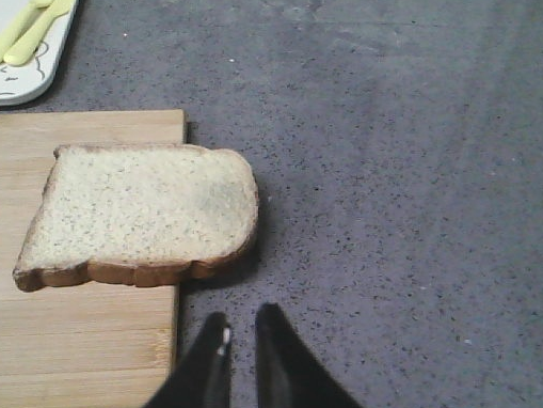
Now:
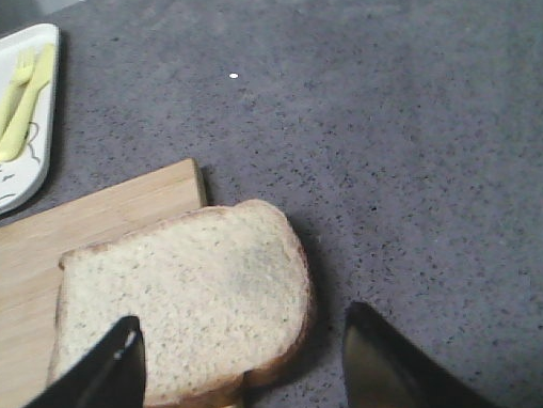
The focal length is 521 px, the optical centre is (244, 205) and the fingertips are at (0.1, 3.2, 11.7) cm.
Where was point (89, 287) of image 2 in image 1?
[77, 175]
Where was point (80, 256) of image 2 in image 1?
[74, 151]
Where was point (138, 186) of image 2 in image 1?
[131, 117]
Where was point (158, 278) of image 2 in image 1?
[138, 183]
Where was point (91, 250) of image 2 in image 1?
[85, 149]
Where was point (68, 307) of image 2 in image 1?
[57, 184]
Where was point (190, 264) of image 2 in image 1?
[167, 180]
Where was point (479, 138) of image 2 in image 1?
[407, 162]
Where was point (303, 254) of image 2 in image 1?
[257, 197]
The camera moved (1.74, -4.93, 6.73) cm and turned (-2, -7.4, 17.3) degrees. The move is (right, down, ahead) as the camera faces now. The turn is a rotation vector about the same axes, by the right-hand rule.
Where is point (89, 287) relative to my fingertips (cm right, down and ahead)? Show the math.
In image 1: (77, 175)
Lens distortion: small
With the camera's turn undone = (77, 175) rotated by (2, 7.4, -17.3) degrees = (144, 198)
Shift in y = 198 − 287 = -89 px
Pixels from centre = 198 − 205 = -7 px
Depth = (focal length × move down − pixels from centre × move ahead) ÷ shift = (521 × (-4.93) − (-7) × 6.73) ÷ (-89) = (-2568.53 − (-47.11)) ÷ (-89) = -2521.42 ÷ (-89) = 28.3 cm
Right of the camera = (x − centre x) × depth ÷ focal length = (89 − 244) × 28.3 ÷ 521 = -8.4 cm
Down from the camera = (y − centre y) × depth ÷ focal length = (287 − 205) × 28.3 ÷ 521 = 4.5 cm
From the fingertips = (right, down, depth) − fingertips = (-8.4, 4.5, 28.3) − (0.1, 3.2, 11.7) = (-8.5, 1.3, 16.6) cm
Is that point where the fingertips would close? no
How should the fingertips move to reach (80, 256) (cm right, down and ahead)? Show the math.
In image 1: (74, 151)
Lens distortion: small
With the camera's turn undone = (74, 151) rotated by (2, 7.4, -17.3) degrees = (134, 177)
Shift in y = 177 − 256 = -79 px
Pixels from centre = 177 − 205 = -28 px
Depth = (focal length × move down − pixels from centre × move ahead) ÷ shift = (521 × (-4.93) − (-28) × 6.73) ÷ (-79) = (-2568.53 − (-188.44)) ÷ (-79) = -2380.09 ÷ (-79) = 30.1 cm
Right of the camera = (x − centre x) × depth ÷ focal length = (80 − 244) × 30.1 ÷ 521 = -9.5 cm
Down from the camera = (y − centre y) × depth ÷ focal length = (256 − 205) × 30.1 ÷ 521 = 2.9 cm
From the fingertips = (right, down, depth) − fingertips = (-9.5, 2.9, 30.1) − (0.1, 3.2, 11.7) = (-9.6, -0.3, 18.4) cm
Is that point where the fingertips would close? no
